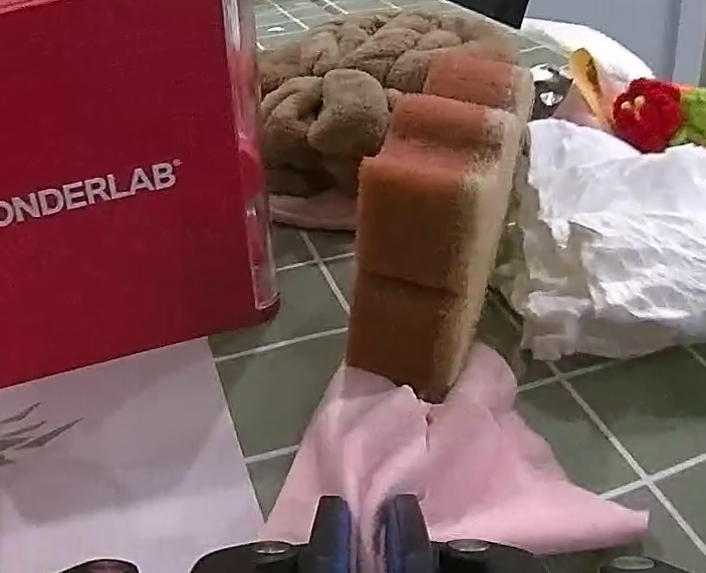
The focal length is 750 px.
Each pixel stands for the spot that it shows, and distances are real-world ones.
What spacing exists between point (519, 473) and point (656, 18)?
1526mm

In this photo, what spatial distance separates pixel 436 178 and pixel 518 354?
0.08 meters

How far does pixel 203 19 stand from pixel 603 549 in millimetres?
172

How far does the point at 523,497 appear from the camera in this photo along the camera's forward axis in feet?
0.57

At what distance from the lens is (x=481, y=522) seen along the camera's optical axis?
16.4 cm

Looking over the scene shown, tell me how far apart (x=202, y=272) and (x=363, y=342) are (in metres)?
0.06

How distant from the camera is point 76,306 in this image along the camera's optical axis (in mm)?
225

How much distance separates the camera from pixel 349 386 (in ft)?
0.68

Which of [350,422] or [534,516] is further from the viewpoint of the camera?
[350,422]

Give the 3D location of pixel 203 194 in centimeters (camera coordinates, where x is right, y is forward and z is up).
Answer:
(-4.5, 22.4, 2.8)

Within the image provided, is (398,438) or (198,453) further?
(198,453)

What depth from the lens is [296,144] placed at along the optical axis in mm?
296

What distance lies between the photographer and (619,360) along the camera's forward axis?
9.03 inches

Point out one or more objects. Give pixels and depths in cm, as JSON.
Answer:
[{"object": "upright brown sponge", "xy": [434, 249], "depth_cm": 18.8}, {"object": "red box", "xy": [72, 169], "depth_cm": 20.3}, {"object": "pink cloth", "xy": [454, 470], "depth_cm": 17.0}, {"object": "green checked table", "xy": [675, 430], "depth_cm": 20.1}]

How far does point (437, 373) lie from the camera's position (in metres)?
0.20

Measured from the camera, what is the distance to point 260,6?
28.17 inches

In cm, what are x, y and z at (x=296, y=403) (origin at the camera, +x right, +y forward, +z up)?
(-1.7, 21.8, -3.4)

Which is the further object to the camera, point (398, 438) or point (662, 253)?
point (662, 253)
